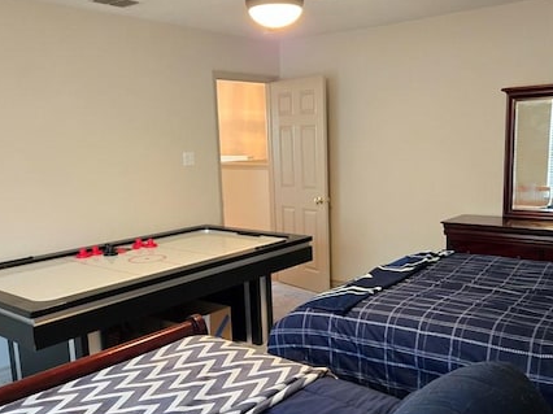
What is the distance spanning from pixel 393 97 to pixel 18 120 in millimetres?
2877

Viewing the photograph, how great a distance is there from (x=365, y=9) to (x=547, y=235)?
81.1 inches

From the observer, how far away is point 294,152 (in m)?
5.02

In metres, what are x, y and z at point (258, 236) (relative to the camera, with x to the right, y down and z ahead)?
(-0.13, 0.22, 3.89)

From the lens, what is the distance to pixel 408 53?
171 inches

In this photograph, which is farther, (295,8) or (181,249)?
(181,249)

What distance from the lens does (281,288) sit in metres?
5.21

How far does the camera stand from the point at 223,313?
3.39 meters

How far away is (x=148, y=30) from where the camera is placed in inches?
162

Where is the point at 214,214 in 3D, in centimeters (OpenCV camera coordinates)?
(-54, 7, 470)

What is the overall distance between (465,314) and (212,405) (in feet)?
3.80

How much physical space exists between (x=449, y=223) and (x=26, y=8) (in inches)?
126

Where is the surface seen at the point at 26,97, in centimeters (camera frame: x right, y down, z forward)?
(-160, -70, 348)

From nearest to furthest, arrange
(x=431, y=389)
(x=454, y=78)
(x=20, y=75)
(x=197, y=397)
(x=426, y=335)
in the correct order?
1. (x=431, y=389)
2. (x=197, y=397)
3. (x=426, y=335)
4. (x=20, y=75)
5. (x=454, y=78)

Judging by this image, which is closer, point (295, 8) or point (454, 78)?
point (295, 8)

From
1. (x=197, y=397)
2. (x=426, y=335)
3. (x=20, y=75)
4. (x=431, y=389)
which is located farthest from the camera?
(x=20, y=75)

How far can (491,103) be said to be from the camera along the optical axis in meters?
3.97

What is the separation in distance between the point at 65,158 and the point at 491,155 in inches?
123

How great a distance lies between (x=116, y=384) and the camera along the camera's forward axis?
166cm

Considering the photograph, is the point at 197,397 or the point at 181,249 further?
the point at 181,249

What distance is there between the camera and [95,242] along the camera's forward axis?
386 centimetres

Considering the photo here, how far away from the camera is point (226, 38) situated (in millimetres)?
4702

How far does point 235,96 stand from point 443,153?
134 inches
